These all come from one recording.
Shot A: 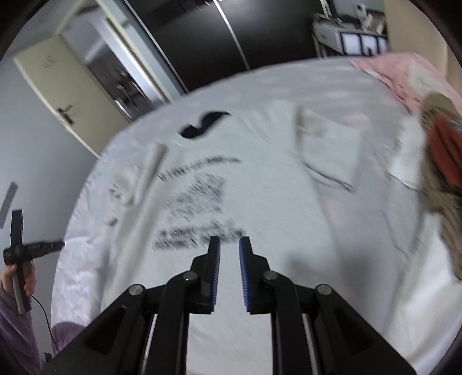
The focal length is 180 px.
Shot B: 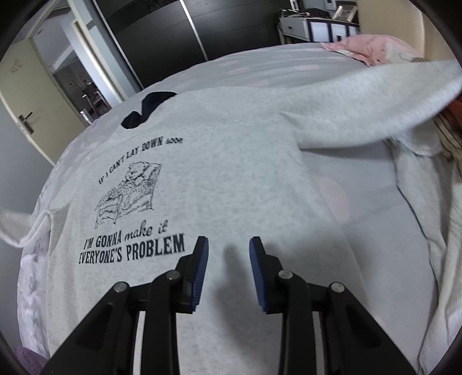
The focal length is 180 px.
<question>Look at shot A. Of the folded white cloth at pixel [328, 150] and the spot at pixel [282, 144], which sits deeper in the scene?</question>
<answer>spot at pixel [282, 144]</answer>
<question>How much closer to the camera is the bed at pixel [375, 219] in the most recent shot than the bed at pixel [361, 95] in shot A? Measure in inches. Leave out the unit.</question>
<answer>9.0</answer>
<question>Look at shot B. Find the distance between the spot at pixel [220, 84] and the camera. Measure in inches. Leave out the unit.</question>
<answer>15.2</answer>
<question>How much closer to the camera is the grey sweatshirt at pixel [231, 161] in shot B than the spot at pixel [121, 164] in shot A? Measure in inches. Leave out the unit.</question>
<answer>18.5</answer>
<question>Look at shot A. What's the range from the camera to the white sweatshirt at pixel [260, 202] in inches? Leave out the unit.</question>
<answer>12.6</answer>
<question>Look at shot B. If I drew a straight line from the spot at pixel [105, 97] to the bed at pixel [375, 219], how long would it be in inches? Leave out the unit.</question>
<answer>142.9</answer>
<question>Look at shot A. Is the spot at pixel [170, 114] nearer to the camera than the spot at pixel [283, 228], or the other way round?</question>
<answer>spot at pixel [283, 228]</answer>
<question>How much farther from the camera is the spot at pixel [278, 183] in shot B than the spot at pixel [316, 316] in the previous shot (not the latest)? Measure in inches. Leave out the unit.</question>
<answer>4.7</answer>
